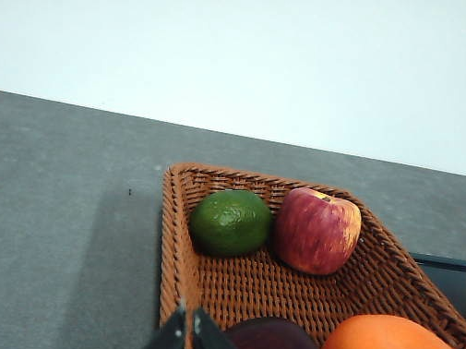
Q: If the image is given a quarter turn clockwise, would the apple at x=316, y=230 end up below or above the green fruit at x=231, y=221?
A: below
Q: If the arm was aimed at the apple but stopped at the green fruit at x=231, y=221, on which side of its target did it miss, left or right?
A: left
